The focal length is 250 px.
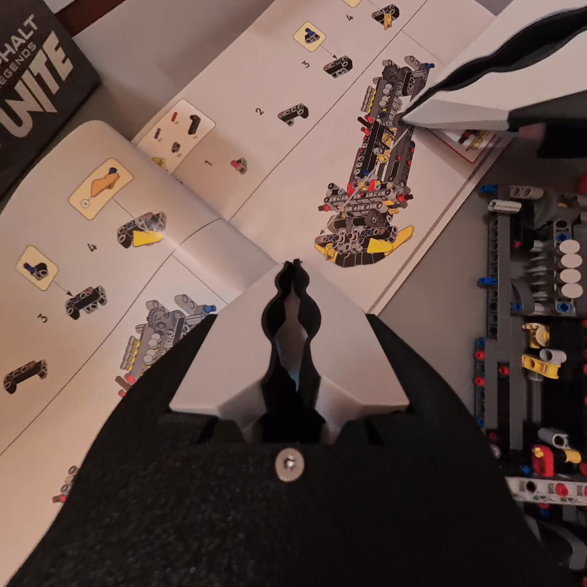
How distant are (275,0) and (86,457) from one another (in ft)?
0.904

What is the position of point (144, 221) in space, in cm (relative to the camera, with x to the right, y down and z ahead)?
(-8.2, -4.0, 13.5)

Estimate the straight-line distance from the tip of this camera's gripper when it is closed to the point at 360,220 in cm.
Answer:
5.7

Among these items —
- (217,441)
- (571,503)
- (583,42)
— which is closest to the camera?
(217,441)

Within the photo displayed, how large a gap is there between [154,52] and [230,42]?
0.053 m

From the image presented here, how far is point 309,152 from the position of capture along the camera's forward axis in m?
0.164

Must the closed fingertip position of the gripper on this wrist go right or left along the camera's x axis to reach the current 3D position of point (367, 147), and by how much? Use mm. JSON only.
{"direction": "right", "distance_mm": 50}

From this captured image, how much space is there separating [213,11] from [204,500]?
0.894 ft

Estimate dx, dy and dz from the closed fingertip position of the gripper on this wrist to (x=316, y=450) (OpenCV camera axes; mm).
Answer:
(5, 47, -101)

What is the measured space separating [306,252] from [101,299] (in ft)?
0.398

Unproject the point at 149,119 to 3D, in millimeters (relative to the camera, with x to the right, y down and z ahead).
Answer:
(-95, -115, 163)

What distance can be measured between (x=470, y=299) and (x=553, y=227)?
0.187 ft

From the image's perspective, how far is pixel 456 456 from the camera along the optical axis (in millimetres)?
55

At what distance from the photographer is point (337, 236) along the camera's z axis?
0.524 ft

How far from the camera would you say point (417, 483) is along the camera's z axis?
4.7 cm

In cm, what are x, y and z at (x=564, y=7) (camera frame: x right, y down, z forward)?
(11.9, -12.6, 10.8)

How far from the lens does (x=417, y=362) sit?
7.7 cm

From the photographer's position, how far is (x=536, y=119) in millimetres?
116

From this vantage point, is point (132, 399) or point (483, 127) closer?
point (132, 399)

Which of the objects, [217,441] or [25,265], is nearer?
[217,441]

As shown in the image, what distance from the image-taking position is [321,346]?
83 mm

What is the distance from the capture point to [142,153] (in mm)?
150

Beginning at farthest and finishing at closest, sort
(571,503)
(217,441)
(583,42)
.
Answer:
1. (571,503)
2. (583,42)
3. (217,441)

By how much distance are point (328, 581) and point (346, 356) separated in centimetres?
4.9

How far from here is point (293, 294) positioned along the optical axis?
15.0cm

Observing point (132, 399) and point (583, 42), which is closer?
point (132, 399)

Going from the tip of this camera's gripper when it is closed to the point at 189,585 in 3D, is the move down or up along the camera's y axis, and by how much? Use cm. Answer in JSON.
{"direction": "down", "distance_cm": 5.8}
